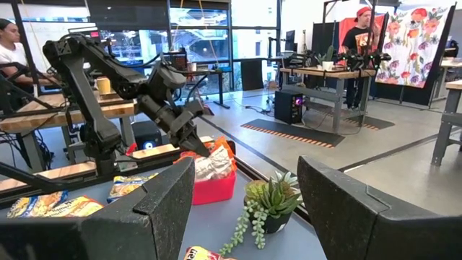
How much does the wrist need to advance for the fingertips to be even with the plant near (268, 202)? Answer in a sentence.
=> The forward distance from the fingertips along the approach axis to the plant near (268, 202) is 25.6 centimetres.
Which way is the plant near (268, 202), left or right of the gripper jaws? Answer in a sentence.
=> Relative to the gripper, the plant near (268, 202) is on the right.
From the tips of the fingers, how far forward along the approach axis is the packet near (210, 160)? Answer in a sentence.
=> The fingertips would draw even with the packet near (210, 160) after a forward move of 36.4 centimetres.
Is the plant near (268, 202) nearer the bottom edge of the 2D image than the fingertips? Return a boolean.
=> True.
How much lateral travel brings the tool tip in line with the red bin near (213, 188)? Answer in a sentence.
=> The lateral move that lines the hand up with the red bin near (213, 188) is 4.1 centimetres to the left.
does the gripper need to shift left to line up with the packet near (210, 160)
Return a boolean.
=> True
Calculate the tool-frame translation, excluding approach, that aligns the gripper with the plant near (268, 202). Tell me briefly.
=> Go 6.4 centimetres to the right and 21.7 centimetres down.
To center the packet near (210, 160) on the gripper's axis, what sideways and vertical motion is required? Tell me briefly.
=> Move 4.7 centimetres to the left and 19.1 centimetres down.
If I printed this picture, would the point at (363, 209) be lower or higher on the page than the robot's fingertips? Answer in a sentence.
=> In the picture, the point at (363, 209) appears lower than the robot's fingertips.
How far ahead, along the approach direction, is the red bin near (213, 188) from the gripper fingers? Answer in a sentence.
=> Moving straight along its axis, the tool tip reaches the level of the red bin near (213, 188) after 35.0 centimetres.
